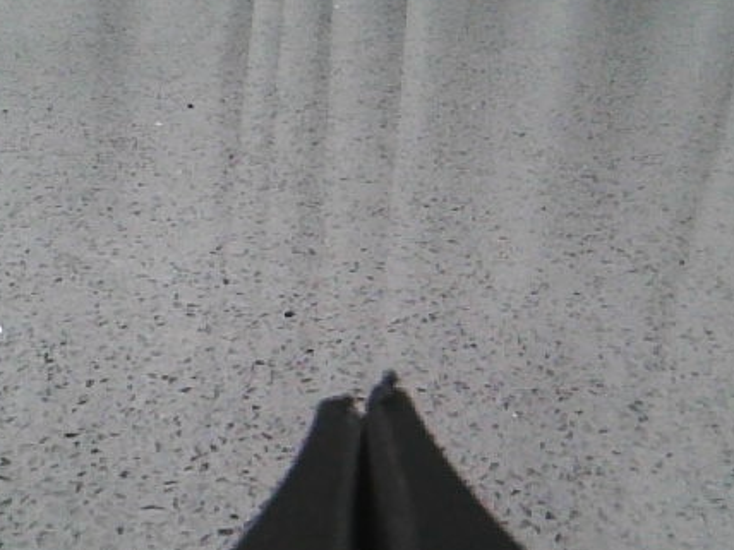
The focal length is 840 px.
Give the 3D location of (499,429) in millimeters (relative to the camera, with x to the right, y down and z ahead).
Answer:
(34, 40, 221)

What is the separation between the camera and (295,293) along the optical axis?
267 mm

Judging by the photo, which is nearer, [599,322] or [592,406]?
[592,406]

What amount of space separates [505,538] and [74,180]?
28.3 centimetres

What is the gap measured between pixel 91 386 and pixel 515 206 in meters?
0.174

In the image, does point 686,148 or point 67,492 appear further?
point 686,148

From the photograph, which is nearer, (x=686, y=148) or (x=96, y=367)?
(x=96, y=367)

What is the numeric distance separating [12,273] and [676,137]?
292mm

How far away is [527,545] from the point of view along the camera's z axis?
0.625ft

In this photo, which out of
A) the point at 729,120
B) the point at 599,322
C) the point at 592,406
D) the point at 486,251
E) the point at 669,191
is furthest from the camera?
the point at 729,120

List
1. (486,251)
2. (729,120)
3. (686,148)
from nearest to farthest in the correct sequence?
(486,251), (686,148), (729,120)

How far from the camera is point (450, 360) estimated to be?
0.243 metres

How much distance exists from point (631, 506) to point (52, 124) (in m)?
0.289

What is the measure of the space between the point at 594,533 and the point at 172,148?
23.8 cm

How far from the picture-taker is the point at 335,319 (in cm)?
25.7

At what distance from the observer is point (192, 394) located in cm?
22.5

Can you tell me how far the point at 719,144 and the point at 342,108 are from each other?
176mm

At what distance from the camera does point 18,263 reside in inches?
10.78

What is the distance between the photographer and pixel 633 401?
0.233 m

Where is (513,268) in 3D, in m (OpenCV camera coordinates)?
(0.050, -0.002, 0.288)

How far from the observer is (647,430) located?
0.223 metres

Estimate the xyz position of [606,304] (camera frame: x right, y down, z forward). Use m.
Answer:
(0.077, 0.009, 0.271)

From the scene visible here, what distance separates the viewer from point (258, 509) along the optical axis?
0.638ft
